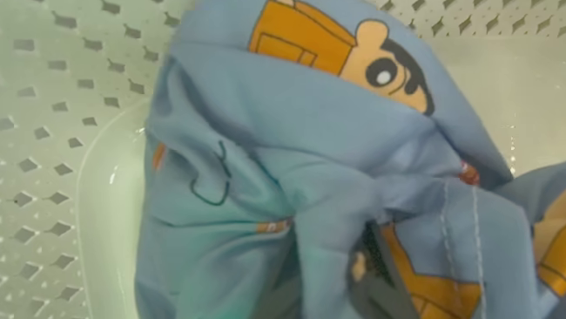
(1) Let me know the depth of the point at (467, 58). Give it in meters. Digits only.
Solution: 0.170
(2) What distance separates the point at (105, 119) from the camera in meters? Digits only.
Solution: 0.146
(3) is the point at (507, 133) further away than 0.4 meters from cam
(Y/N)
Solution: N
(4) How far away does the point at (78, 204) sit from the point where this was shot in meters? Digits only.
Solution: 0.156
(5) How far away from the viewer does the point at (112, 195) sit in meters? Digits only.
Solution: 0.163
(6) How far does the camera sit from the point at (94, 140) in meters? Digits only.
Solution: 0.150
